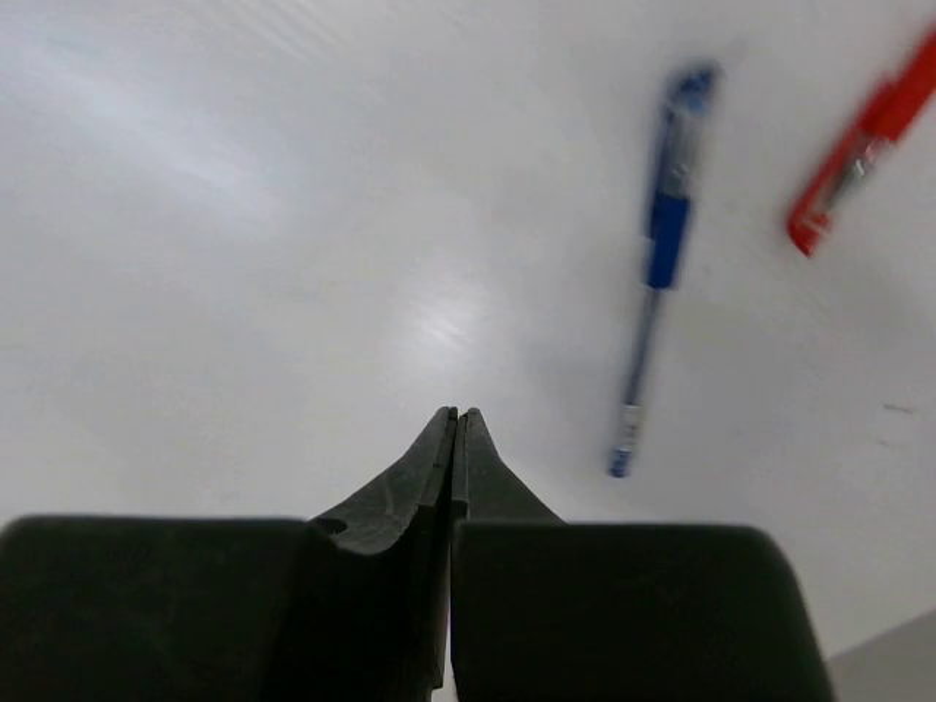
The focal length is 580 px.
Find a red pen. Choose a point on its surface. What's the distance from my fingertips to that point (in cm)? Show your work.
Where the fingertips would meet: pixel (458, 421), depth ≈ 14.9 cm
Red pen: pixel (898, 101), depth ≈ 16.3 cm
Forward = object depth - fingertip depth = 16.3 - 14.9 = 1.4 cm
Right of the fingertips ≈ 12.6 cm
Down from the fingertips ≈ -9.0 cm
Distance = √(forward² + right² + down²) = √(1.4² + 12.6² + (-9.0)²) = 15.5 cm
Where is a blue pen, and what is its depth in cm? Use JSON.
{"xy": [691, 95], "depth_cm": 16.8}
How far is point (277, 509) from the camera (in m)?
0.27
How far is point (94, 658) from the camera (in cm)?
2.9
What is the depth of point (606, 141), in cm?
17.7
